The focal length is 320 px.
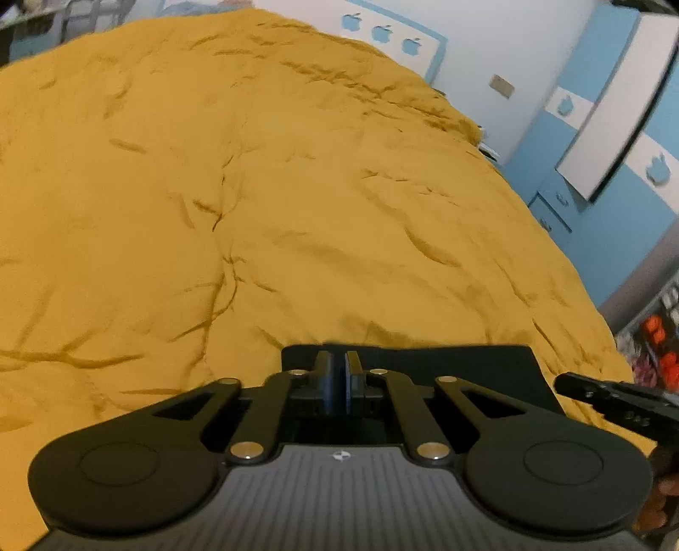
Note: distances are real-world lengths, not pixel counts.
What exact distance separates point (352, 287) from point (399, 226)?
137mm

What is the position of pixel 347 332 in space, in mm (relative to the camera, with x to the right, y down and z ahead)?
(6, 36, 226)

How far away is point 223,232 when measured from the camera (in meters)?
0.253

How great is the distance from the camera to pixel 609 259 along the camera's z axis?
1.029 metres

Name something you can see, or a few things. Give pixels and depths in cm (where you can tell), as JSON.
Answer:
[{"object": "wrinkled yellow cover", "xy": [254, 191], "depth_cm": 31.1}, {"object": "pants", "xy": [445, 364]}]

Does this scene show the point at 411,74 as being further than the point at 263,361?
Yes

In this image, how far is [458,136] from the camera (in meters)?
1.006

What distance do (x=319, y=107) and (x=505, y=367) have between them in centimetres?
64.0

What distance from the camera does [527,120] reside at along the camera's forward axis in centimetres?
158.5

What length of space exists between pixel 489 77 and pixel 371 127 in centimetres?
142.8

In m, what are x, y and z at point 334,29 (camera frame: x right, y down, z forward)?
(-0.024, -1.279, 1.208)

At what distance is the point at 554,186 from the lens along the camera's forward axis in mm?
1400

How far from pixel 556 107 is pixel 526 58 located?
355 mm

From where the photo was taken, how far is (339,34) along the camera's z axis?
1225 mm

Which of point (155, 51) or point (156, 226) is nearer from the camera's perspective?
point (156, 226)

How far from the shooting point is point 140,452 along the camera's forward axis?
5.1 cm

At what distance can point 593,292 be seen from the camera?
3.650 feet

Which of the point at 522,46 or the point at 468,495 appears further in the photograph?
the point at 522,46
